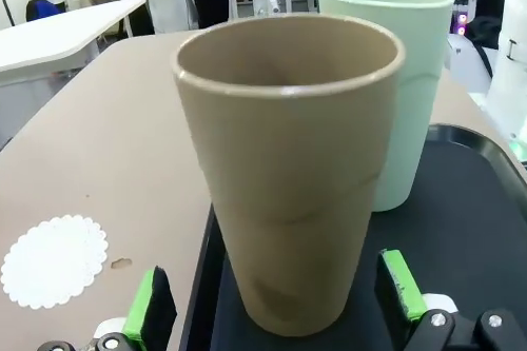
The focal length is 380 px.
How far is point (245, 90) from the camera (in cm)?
10.6
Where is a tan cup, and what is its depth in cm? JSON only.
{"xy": [288, 95], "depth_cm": 10.2}
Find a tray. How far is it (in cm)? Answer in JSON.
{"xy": [475, 237], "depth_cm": 24.4}
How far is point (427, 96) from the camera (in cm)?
22.2
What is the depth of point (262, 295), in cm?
18.0
